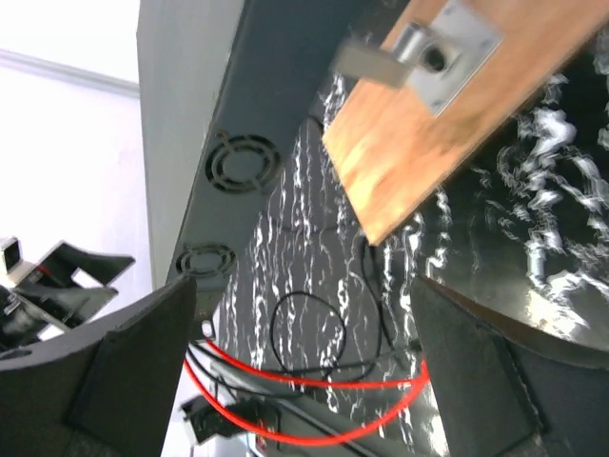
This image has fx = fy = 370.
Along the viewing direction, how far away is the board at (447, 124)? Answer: 42.0 centimeters.
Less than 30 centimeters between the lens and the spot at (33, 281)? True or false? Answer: False.
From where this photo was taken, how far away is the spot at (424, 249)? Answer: 45.1 centimeters.
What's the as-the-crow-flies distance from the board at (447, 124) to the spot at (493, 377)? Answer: 38.8 centimeters.
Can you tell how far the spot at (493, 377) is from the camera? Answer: 8.4 centimeters.
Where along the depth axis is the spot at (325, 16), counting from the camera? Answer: 13.6 centimeters.
